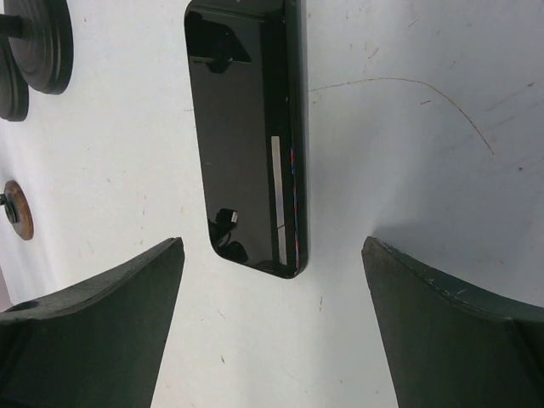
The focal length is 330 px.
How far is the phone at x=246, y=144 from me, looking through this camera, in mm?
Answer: approximately 176 millimetres
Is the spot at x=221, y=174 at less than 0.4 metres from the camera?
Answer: yes
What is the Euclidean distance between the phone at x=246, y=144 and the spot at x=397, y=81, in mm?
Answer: approximately 80 millimetres
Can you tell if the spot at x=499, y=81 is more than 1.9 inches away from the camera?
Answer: yes
